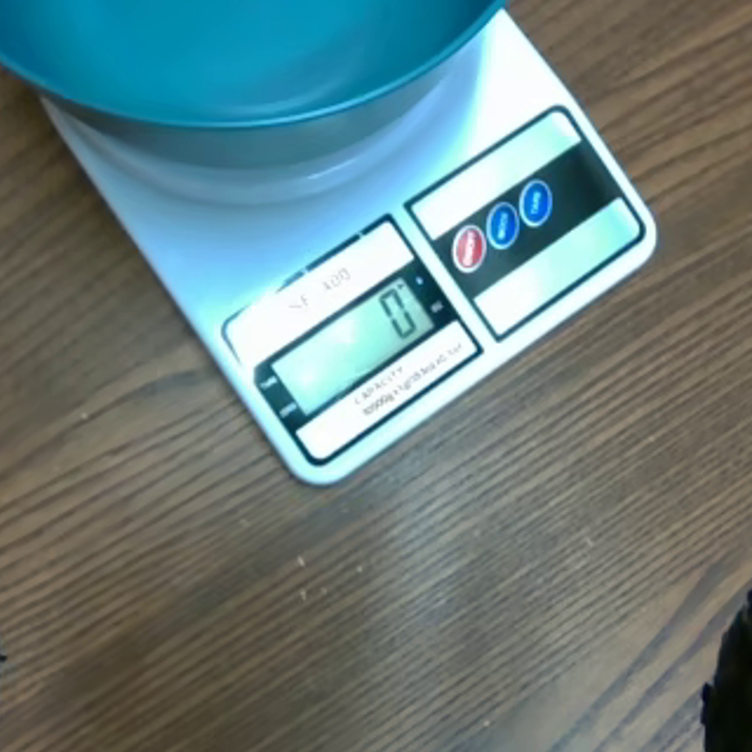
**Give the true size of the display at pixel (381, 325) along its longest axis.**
It comes to about 5 centimetres.

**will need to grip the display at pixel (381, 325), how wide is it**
It measures about 2 centimetres.

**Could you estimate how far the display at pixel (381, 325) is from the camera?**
Depth: 25 centimetres.

